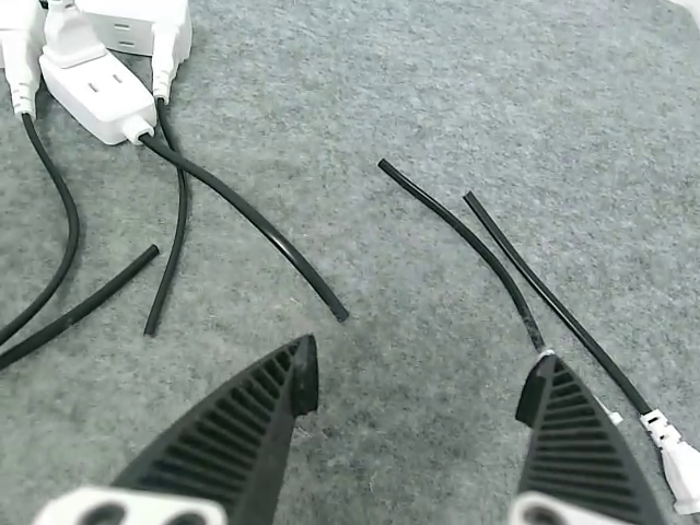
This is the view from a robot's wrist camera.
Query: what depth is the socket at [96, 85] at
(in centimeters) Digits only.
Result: 21.3
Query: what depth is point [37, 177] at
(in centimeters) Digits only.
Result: 20.5
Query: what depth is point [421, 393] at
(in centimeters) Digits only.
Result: 19.2
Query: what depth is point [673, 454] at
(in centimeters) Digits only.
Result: 18.8
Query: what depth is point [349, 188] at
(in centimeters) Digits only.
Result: 23.6
